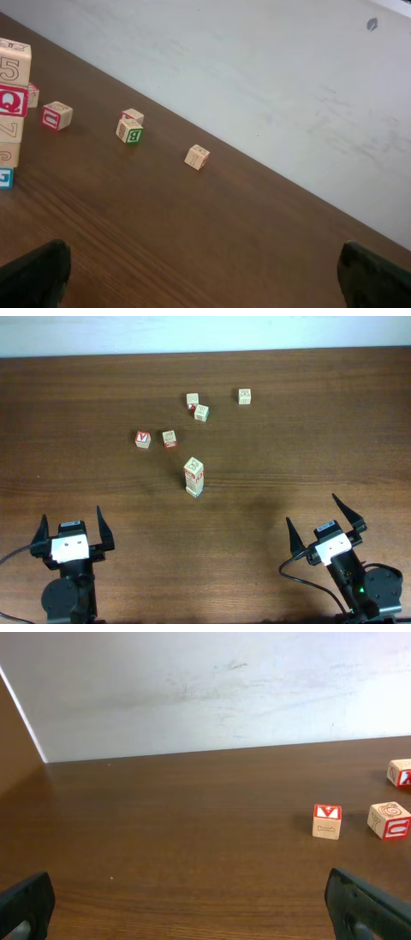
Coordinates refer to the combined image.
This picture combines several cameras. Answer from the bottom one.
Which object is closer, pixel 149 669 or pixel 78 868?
pixel 78 868

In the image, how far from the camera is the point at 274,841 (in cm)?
35.6

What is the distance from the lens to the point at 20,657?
23.19 inches

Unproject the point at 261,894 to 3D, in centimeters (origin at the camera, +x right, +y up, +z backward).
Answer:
(5.8, -11.3, -29.1)

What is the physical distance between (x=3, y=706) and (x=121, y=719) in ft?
0.899

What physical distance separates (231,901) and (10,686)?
2.253 feet

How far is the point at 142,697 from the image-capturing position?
599 millimetres

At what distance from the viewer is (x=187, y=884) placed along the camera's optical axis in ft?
1.026

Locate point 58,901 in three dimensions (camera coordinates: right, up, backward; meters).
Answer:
(-0.171, -0.135, -0.312)

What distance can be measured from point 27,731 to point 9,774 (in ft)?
0.406

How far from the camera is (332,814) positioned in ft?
1.113

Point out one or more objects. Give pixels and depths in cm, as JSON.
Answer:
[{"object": "white wall", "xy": [259, 691], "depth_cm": 56.2}]

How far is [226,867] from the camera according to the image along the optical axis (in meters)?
0.329

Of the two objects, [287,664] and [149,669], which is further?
[149,669]

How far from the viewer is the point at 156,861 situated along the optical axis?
1.157 feet

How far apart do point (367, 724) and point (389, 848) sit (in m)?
0.332

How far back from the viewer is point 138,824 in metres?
0.425

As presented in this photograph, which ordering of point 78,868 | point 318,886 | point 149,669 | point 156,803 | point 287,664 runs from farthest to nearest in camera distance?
point 149,669, point 287,664, point 156,803, point 78,868, point 318,886
